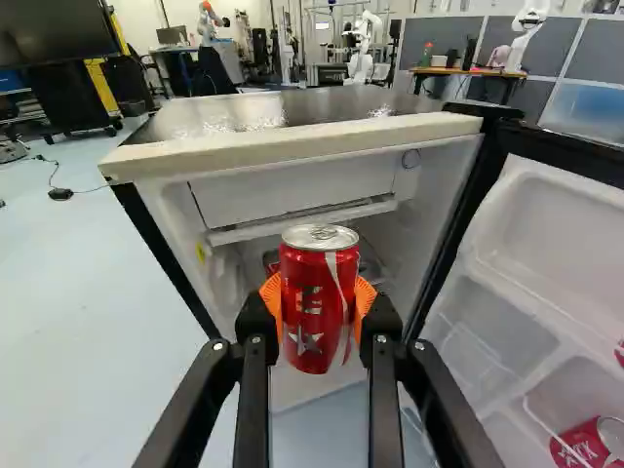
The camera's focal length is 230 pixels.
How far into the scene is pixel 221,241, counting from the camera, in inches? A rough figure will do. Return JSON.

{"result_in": 15}

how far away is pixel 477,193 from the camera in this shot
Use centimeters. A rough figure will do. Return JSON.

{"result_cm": 35}

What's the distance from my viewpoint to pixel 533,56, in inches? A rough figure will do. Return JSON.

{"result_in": 89}

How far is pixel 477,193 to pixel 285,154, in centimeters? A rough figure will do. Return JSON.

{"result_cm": 29}

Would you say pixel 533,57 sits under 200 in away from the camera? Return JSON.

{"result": true}

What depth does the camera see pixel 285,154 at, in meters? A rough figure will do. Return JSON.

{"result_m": 0.25}

